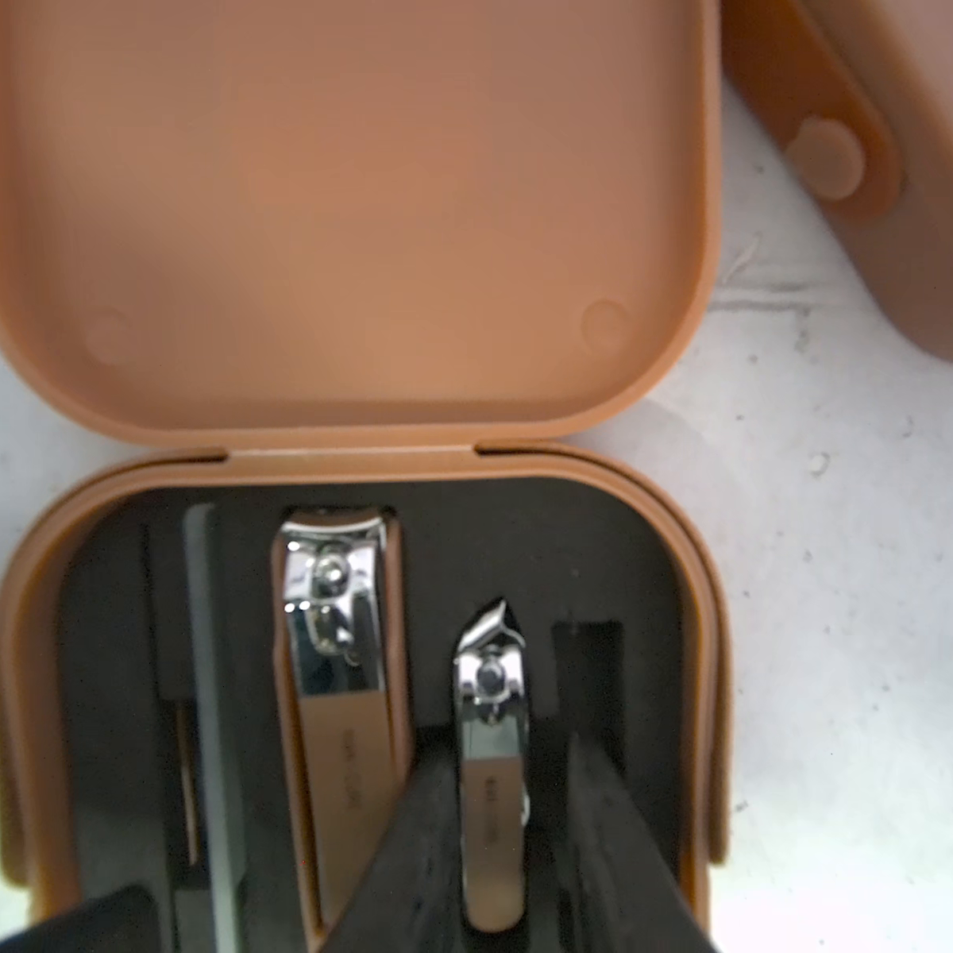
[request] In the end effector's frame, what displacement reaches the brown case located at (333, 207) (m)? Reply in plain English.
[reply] My fingers reach the brown case located at (333, 207) once I move 0.029 m to the left, 0.084 m up and 0.030 m forward.
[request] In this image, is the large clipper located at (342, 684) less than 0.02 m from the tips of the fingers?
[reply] no
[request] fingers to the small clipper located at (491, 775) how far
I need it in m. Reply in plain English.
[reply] The straight-line distance between the gripper tips and the small clipper located at (491, 775) is 0.010 m.
